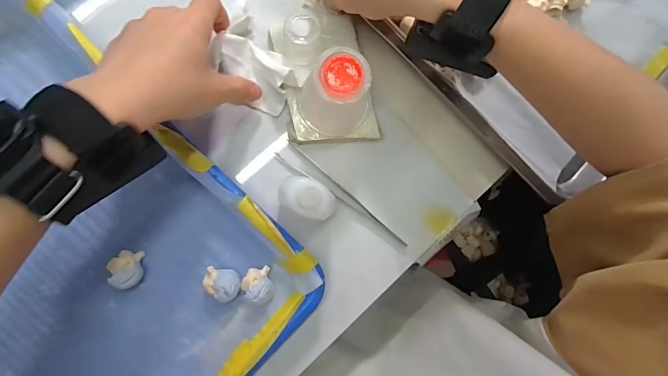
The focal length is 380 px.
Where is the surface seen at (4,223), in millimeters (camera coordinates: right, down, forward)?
(-148, 16, 169)

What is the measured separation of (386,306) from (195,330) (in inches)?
7.34

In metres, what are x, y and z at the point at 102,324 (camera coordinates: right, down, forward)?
(-0.178, 0.105, 0.290)

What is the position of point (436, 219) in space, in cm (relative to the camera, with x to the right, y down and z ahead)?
(9.0, 2.8, 32.8)

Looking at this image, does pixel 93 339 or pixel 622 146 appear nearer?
pixel 622 146

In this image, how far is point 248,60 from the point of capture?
30.9 cm

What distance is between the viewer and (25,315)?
0.918ft

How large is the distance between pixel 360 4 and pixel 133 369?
1.053ft

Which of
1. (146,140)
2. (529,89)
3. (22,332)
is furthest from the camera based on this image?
(22,332)

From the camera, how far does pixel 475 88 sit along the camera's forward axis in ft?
1.103

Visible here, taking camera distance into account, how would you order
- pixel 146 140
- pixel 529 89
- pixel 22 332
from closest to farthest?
pixel 146 140, pixel 529 89, pixel 22 332

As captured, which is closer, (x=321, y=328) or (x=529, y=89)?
(x=529, y=89)

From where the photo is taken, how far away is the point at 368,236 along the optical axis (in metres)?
0.319

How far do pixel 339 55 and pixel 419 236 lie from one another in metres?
0.166

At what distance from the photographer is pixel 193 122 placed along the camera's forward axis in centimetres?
30.5

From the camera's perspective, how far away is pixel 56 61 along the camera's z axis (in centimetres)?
29.2

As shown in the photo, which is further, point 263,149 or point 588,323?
point 263,149

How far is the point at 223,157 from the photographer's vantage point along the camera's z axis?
0.309m

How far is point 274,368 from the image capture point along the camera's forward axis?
30.9cm

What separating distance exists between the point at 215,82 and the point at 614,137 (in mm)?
248

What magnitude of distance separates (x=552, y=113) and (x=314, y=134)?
0.564ft

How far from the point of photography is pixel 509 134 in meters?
0.334

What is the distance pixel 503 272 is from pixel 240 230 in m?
0.388
